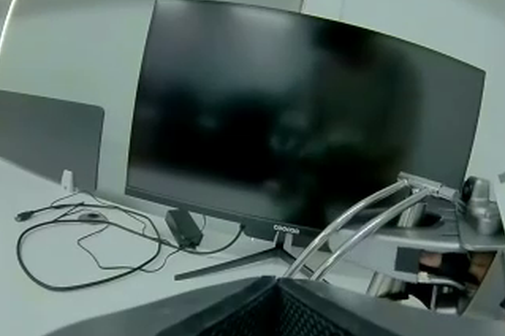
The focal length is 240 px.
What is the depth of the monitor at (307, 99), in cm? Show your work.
Actual size ≈ 34.9 cm
Edge pixels: (287, 224), (321, 17)
Size in the image = √((321 − 287)² + (224 − 17)²) = 210 px
Depth = focal length × actual size ÷ size in the image = 240 × 34.9 ÷ 210 = 39.9 cm
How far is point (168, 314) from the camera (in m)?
0.070
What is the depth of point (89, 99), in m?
0.862
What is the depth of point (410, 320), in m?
0.066
